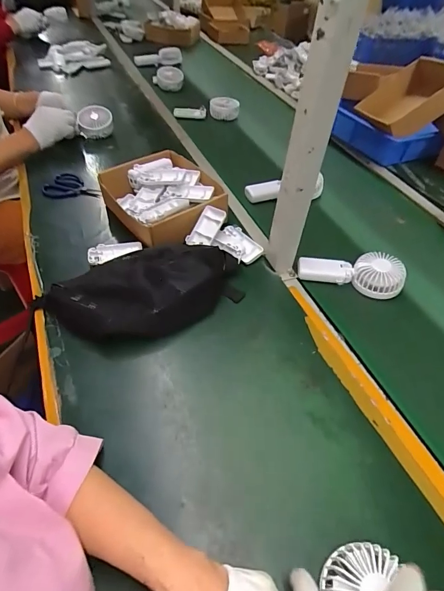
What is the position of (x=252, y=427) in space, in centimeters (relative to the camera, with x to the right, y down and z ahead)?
(4.0, 17.2, 48.9)

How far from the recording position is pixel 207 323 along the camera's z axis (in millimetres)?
583

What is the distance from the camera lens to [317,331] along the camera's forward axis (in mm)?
590

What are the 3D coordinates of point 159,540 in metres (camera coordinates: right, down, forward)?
(-0.057, 0.223, 0.341)

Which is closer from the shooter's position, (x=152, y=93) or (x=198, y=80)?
(x=152, y=93)

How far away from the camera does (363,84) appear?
1.016m

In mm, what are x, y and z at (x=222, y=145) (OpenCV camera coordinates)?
(2, -428, 1069)

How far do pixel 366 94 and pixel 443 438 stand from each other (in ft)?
3.006

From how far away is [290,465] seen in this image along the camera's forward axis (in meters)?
0.459

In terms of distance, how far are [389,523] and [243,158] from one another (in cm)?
88.5

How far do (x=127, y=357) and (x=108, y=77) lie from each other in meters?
1.090

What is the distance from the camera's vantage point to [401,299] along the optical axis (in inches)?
25.35

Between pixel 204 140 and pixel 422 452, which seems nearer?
pixel 422 452

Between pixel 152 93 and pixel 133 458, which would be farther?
pixel 152 93

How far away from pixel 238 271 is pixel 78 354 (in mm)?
293

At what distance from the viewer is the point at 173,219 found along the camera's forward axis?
26.38 inches

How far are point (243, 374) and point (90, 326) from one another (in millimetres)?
234

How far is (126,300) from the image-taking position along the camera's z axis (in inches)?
21.58

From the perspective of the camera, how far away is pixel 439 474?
454mm

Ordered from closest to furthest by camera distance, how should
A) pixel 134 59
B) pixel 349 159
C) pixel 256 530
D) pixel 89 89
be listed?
pixel 256 530
pixel 349 159
pixel 89 89
pixel 134 59

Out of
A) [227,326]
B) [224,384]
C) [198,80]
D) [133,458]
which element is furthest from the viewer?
[198,80]

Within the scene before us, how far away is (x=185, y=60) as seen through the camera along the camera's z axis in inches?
61.12

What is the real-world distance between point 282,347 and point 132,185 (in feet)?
1.549
